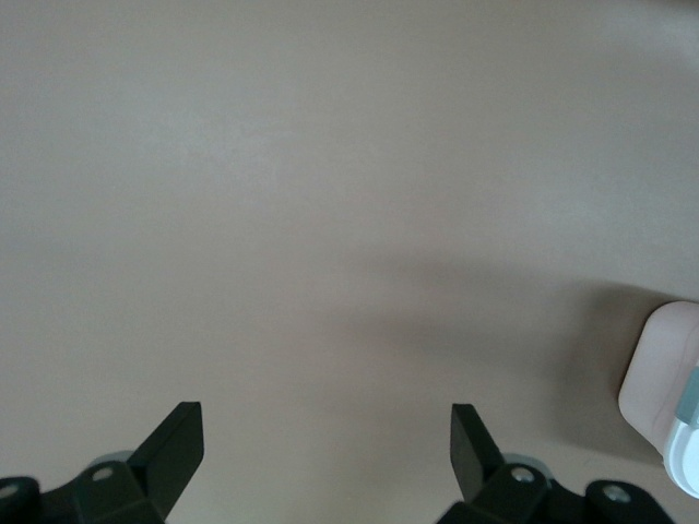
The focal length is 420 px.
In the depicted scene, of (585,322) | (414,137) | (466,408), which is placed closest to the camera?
(466,408)

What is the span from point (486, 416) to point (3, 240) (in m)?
0.730

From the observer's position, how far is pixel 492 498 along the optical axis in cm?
9.5

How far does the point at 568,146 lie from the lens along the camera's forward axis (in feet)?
1.879

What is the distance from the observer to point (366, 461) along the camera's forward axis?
637mm

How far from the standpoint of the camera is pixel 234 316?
600 millimetres

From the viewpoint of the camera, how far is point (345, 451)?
0.634 m

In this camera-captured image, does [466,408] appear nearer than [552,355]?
Yes

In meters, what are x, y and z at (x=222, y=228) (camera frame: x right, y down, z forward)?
(-0.180, -0.052, 0.581)

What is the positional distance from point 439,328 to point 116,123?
52.2 cm

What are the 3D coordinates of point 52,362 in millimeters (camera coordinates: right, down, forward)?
(-433, 139, 606)

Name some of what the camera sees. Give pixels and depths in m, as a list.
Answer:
- closed box (668,381): 0.523 m

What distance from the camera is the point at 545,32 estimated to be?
55.0cm

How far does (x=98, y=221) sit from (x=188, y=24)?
0.287m

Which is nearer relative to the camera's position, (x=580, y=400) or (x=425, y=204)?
(x=425, y=204)

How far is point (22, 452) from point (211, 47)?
0.645m

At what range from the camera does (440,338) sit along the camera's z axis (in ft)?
2.002

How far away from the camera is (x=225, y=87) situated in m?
0.554
